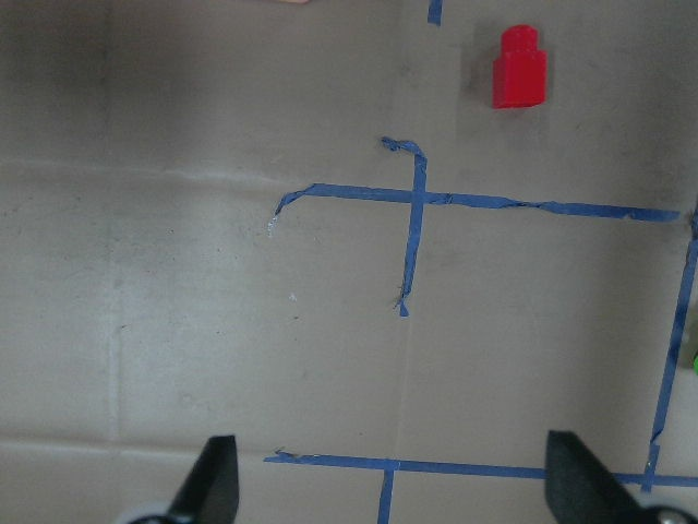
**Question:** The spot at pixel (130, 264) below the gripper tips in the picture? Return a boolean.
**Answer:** False

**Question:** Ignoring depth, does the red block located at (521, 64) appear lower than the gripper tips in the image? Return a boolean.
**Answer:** False

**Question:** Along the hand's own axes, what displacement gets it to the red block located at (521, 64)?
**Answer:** Right 11.4 cm / up 17.9 cm / forward 23.7 cm

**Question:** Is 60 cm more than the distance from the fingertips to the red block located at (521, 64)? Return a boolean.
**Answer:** True

